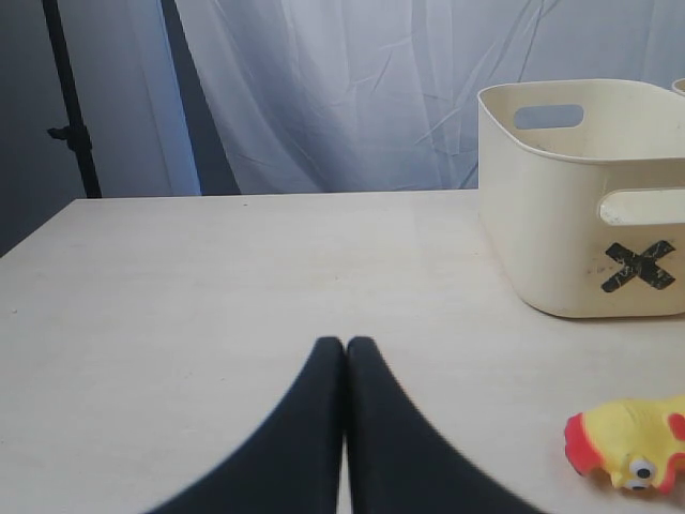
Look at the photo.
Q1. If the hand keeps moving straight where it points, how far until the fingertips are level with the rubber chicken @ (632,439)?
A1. 13.2 centimetres

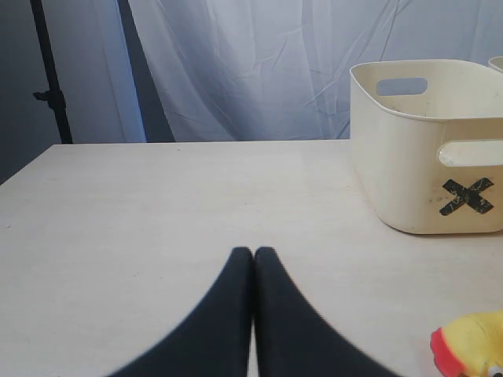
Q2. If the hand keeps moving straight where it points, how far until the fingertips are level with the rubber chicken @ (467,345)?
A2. 11.7 centimetres

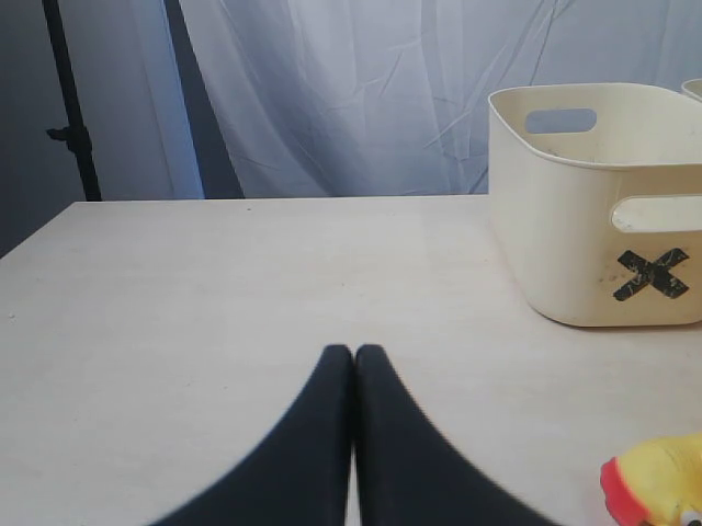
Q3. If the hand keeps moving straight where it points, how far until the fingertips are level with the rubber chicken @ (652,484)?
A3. 11.6 centimetres

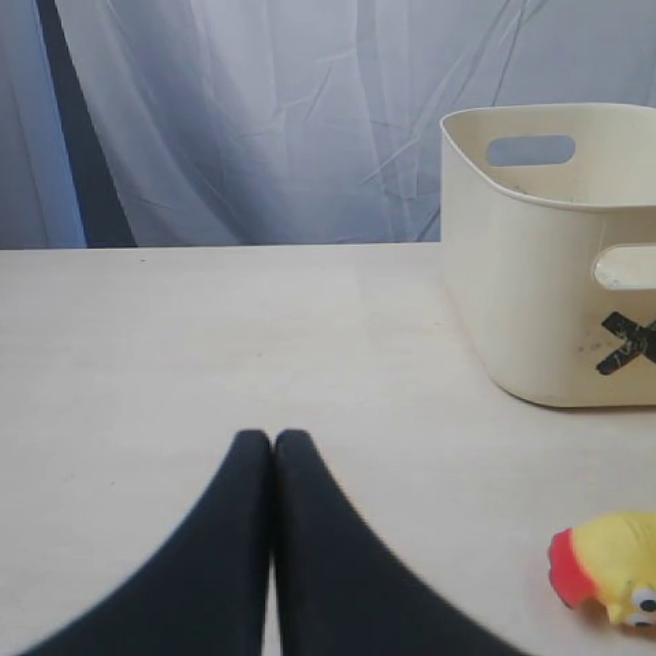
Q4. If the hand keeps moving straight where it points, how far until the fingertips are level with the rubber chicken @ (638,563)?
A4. 13.1 centimetres

